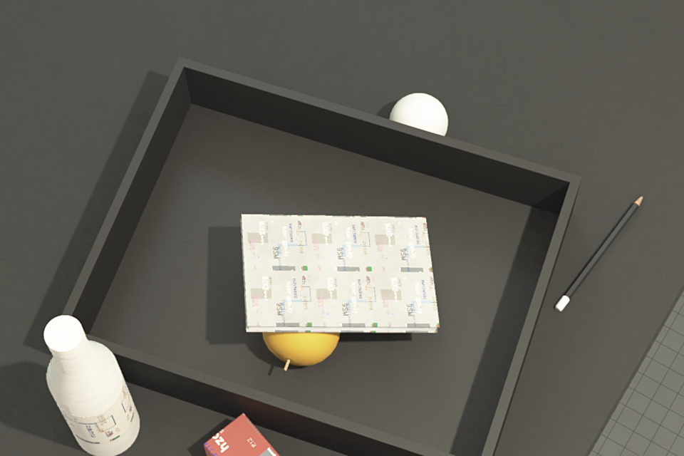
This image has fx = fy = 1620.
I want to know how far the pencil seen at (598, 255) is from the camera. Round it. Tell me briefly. Its depth is about 1.5 metres.
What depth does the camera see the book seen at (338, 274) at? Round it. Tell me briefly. 1.5 metres or so.
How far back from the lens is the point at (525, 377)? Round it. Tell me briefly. 1.5 metres from the camera.
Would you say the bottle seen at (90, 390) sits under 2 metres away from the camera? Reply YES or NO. YES.
